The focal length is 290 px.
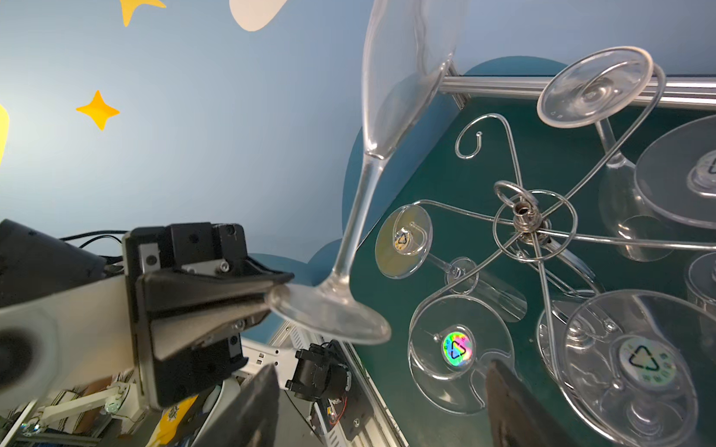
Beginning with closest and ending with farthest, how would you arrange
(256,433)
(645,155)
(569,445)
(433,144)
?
(569,445), (256,433), (645,155), (433,144)

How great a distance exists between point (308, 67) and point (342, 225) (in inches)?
16.41

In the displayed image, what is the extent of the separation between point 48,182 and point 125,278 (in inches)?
24.22

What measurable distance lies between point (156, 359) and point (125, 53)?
62.1 cm

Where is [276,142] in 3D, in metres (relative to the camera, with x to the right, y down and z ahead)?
(-0.199, -0.190, 0.724)

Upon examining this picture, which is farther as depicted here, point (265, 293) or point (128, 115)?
point (128, 115)

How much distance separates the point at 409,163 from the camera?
876 millimetres

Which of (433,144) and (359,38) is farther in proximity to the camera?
(433,144)

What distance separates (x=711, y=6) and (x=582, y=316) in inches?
19.76

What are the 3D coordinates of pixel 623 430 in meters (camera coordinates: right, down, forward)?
(0.124, 0.090, 0.131)

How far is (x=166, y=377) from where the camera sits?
17.1 cm

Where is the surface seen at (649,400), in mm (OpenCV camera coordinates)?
(136, 77, 130)

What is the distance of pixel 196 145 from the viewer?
656 millimetres

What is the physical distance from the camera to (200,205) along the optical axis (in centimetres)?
70.5

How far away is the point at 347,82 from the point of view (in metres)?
0.74

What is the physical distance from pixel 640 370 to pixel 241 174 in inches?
29.07

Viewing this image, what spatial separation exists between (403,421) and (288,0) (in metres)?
0.83

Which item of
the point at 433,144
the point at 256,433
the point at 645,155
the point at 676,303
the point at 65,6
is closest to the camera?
the point at 256,433

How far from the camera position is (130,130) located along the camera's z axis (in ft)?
1.97

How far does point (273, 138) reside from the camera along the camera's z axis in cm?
71.8

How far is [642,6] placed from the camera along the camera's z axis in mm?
392

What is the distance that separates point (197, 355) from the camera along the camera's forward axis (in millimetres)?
183
